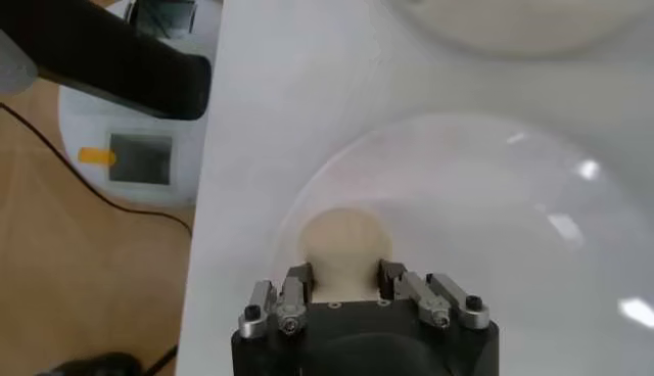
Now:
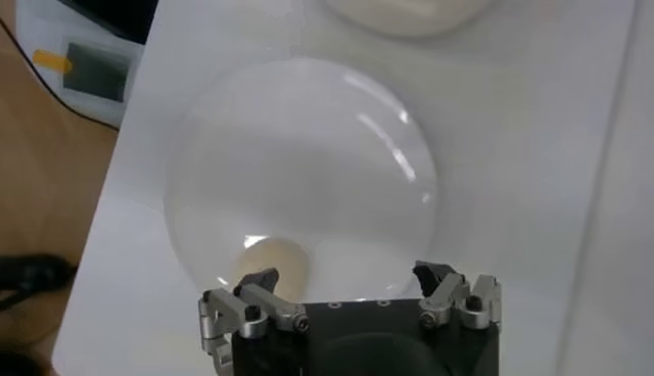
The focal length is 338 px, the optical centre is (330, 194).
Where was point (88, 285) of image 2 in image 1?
out of view
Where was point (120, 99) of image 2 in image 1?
[166, 180]
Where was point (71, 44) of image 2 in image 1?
[112, 135]
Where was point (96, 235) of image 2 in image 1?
out of view
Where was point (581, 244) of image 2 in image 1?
out of view
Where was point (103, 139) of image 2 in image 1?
[154, 221]
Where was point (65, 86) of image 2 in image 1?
[112, 179]
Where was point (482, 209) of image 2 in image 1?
out of view
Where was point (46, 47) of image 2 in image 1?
[90, 144]
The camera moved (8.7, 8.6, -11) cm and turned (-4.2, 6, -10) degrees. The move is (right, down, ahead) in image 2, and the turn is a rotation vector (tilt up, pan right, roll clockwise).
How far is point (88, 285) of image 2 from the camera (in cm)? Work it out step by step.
In image 1: out of view, so can't triangulate
Estimated depth ≈ 38.2 cm
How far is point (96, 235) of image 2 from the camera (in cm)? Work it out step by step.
In image 1: out of view, so can't triangulate
Estimated depth ≈ 38.4 cm
